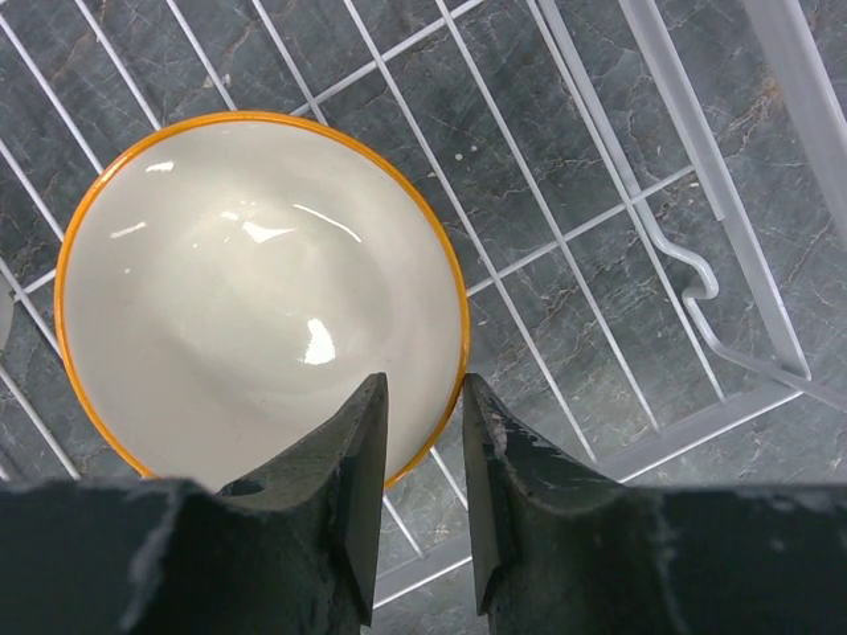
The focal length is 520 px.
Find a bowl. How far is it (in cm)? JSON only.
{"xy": [254, 265], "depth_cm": 15.8}
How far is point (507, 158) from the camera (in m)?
0.221
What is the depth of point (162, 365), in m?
0.157
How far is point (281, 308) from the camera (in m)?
0.162
